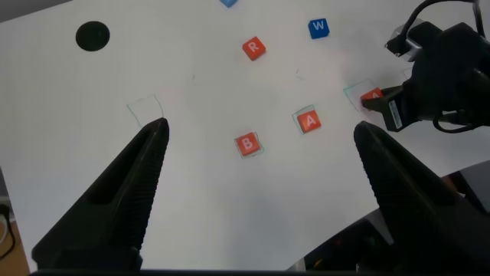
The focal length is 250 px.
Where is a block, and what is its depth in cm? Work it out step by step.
Position in the image: (254, 48)
Opposite edges: (246, 54), (261, 43)
Apparent span = sqrt((261 - 246)^2 + (54 - 43)^2) = 19 px
True span: about 3.2 cm
Distance = focal length * true span / apparent span = 250 * 3.2 / 19 = 42.1 cm
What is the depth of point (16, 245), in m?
1.03
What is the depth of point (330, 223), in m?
0.40
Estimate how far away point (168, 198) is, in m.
0.40
